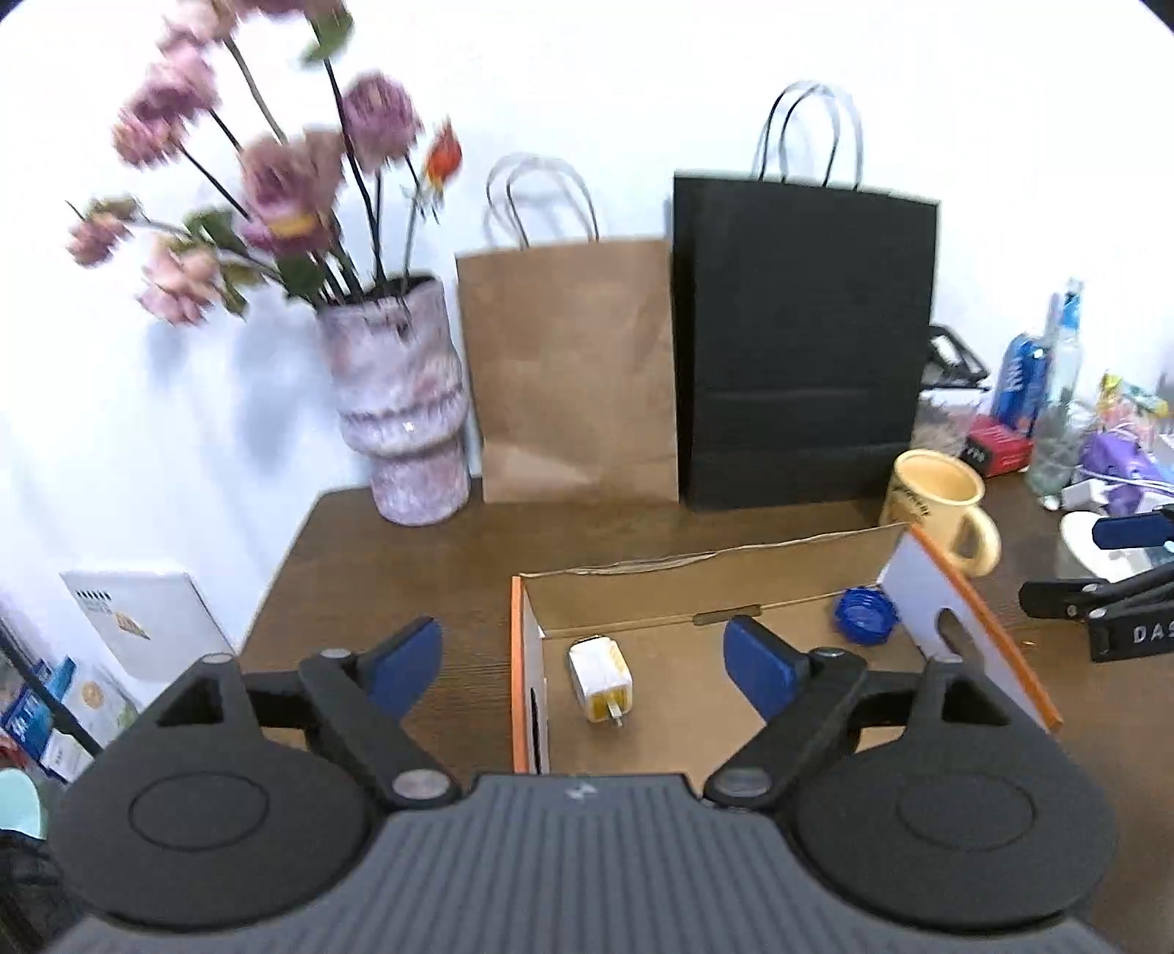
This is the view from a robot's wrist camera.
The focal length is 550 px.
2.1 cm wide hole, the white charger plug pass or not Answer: no
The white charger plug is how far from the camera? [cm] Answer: 34.4
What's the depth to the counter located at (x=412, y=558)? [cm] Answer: 52.2
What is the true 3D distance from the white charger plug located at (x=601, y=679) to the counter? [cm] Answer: 26.1
